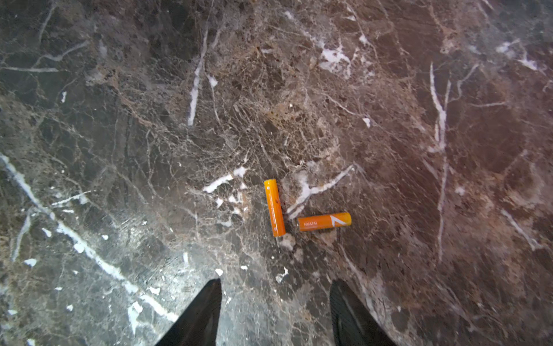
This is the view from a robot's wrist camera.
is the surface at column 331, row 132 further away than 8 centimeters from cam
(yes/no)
yes
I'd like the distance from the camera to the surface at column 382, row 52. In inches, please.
roughly 7.2 inches
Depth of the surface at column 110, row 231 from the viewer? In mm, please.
roughly 156 millimeters
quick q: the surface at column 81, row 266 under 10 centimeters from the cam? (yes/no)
no
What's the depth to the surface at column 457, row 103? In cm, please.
roughly 18.2 centimeters
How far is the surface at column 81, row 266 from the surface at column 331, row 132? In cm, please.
roughly 23.0 centimeters
